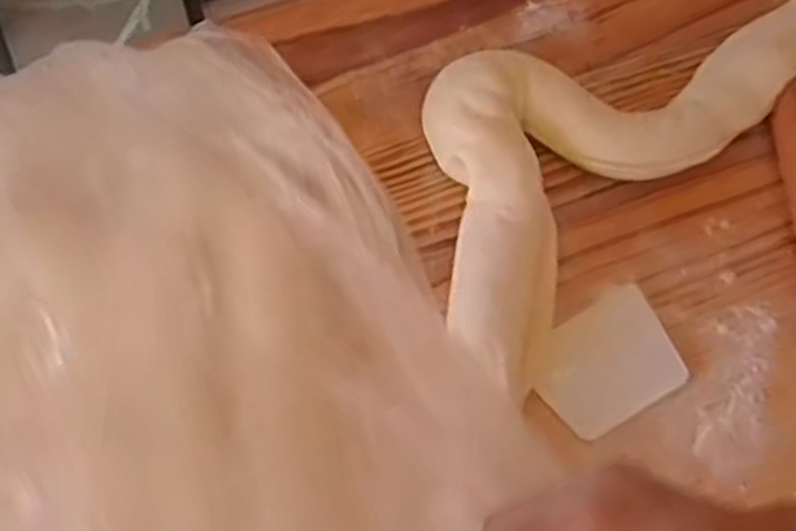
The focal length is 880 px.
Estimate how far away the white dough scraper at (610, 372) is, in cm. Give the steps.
Endpoints: (539, 397), (661, 321)
Actual span ≈ 11.7 cm
Span in pixels = √((661 - 539)² + (397 - 321)²) = 144 px
Distance = focal length · actual span / span in pixels = 880 · 11.7 / 144 = 71.5 cm
